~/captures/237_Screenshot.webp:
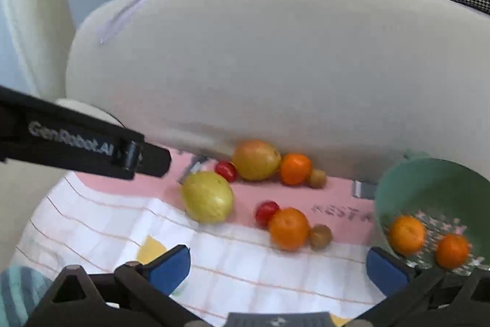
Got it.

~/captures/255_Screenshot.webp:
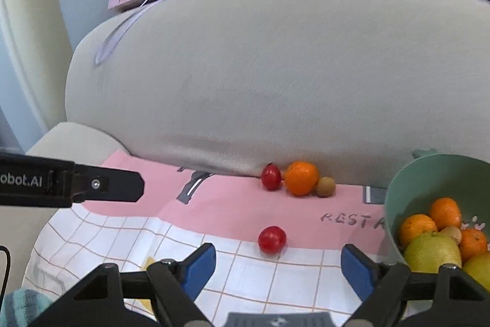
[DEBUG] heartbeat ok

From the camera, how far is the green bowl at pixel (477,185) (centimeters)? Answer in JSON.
{"estimate_cm": 27.6}
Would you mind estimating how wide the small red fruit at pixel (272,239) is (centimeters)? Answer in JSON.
{"estimate_cm": 3.1}
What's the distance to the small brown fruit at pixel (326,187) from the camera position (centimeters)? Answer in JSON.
{"estimate_cm": 35.8}
